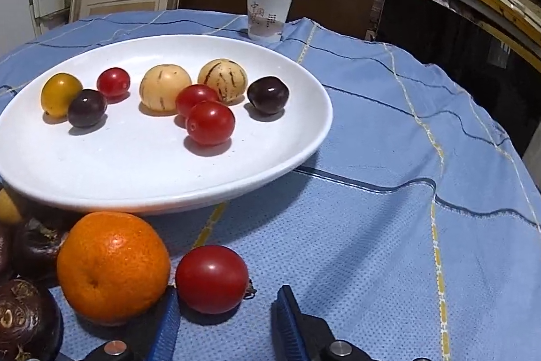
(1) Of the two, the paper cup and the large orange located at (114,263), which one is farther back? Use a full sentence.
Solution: In this photo, of the paper cup and the large orange located at (114,263), the more distant one is the paper cup.
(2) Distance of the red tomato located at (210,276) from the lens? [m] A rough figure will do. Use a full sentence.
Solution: Along the camera's viewing axis, the red tomato located at (210,276) is 0.11m out.
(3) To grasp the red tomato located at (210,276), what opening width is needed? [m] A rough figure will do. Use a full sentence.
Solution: Edge to edge, the red tomato located at (210,276) spans 0.03m.
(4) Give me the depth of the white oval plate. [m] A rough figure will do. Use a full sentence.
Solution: The camera is separated from the white oval plate by 0.17m.
